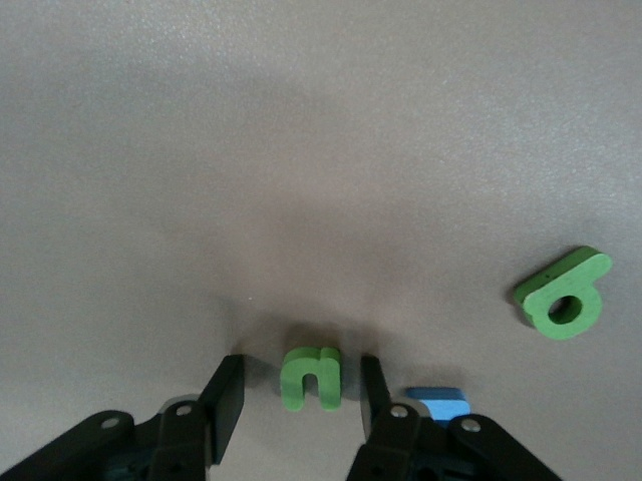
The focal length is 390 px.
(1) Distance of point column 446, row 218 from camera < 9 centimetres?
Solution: No
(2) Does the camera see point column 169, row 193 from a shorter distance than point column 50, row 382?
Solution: Yes
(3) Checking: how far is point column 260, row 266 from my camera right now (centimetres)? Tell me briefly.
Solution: 14.3 centimetres from the camera.
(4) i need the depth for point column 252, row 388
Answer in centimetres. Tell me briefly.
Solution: 15.8 centimetres.
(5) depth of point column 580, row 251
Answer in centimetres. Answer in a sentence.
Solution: That's 13.5 centimetres.
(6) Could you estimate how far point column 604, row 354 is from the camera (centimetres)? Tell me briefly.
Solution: Depth: 14.7 centimetres.
